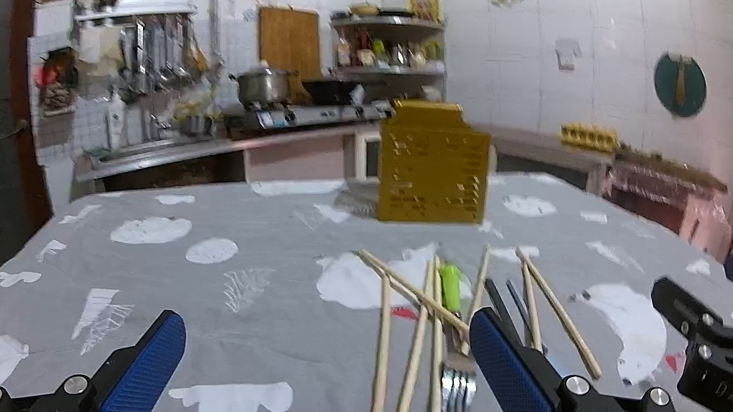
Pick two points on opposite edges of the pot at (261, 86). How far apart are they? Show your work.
True span ≈ 24.7 cm
Edge pixels: (238, 96), (289, 74)
Span in the image = √((289 - 238)² + (96 - 74)²) = 56 px
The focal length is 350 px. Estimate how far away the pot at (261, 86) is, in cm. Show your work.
Depth = focal length × true span / span in the image = 350 × 24.7 / 56 = 154.4 cm
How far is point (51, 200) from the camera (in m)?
1.24
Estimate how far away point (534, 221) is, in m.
0.46
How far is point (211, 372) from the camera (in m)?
0.21
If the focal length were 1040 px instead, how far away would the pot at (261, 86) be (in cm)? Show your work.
Depth = focal length × true span / span in the image = 1040 × 24.7 / 56 = 458.7 cm
